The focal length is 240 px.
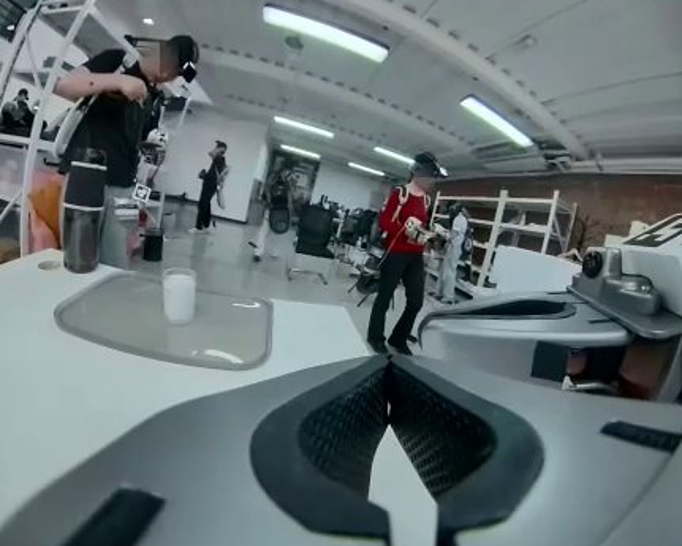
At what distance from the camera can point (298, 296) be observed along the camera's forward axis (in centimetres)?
277.1

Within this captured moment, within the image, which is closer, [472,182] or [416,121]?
[416,121]

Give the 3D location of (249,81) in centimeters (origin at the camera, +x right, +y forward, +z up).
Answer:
(-187.0, 357.7, 340.9)

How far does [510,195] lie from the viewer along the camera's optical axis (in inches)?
143.32

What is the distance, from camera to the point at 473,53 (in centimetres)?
151.1

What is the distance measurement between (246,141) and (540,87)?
5.791 m

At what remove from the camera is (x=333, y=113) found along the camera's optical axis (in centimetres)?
415.3

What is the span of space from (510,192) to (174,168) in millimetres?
7638

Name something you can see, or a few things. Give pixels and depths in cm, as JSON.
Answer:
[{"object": "cup", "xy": [181, 298], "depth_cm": 39.0}]

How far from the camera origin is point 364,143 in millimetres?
4559

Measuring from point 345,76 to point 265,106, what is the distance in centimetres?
260.6

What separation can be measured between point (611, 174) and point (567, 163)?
700mm

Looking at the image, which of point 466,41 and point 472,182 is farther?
point 472,182

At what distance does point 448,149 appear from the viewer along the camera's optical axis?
4010 millimetres

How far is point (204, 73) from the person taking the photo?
3245 mm

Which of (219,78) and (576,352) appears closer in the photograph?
(576,352)

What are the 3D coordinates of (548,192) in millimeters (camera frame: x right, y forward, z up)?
(3413, 2894, 1265)

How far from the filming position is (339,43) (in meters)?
1.652
